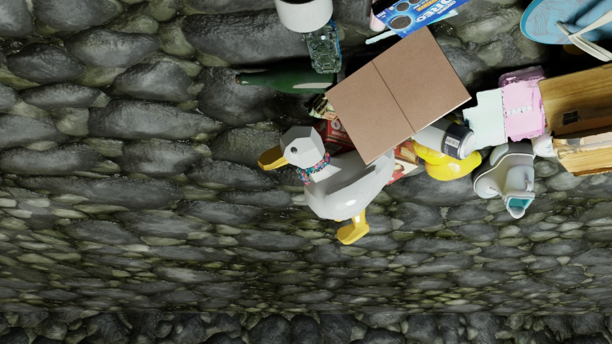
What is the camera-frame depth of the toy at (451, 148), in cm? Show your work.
Opposite edges: (431, 123), (462, 177)
Actual span parallel to the image plane: about 13.2 cm
Apparent span = sqrt((462 - 431)^2 + (177 - 123)^2) = 62 px
Focal length: about 600 px
Distance = focal length * actual span / apparent span = 600 * 13.2 / 62 = 127.7 cm
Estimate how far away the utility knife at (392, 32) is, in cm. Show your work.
Opposite edges: (365, 42), (457, 10)
Actual span parallel to the image plane: about 15.6 cm
Apparent span = sqrt((457 - 365)^2 + (42 - 10)^2) = 97 px
Distance = focal length * actual span / apparent span = 600 * 15.6 / 97 = 96.5 cm
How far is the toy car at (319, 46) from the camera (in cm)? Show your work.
Opposite edges: (322, 26), (336, 73)
Actual span parallel to the image plane: about 7.9 cm
Apparent span = sqrt((336 - 322)^2 + (73 - 26)^2) = 49 px
Distance = focal length * actual span / apparent span = 600 * 7.9 / 49 = 96.7 cm
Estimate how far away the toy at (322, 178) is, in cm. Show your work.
Opposite edges: (270, 148), (363, 236)
Actual span parallel to the image plane: about 25.0 cm
Apparent span = sqrt((363 - 270)^2 + (236 - 148)^2) = 128 px
Distance = focal length * actual span / apparent span = 600 * 25.0 / 128 = 117.2 cm
